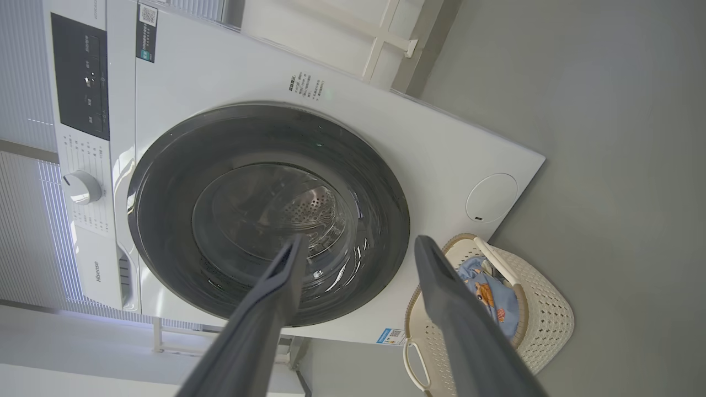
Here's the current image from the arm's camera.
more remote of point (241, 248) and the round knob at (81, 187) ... point (241, 248)
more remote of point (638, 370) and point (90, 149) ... point (90, 149)
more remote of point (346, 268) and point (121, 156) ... point (346, 268)
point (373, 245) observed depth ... 0.499 m
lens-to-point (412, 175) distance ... 0.475 m
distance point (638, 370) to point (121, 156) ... 0.763 m
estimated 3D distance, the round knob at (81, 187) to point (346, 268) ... 0.459 m
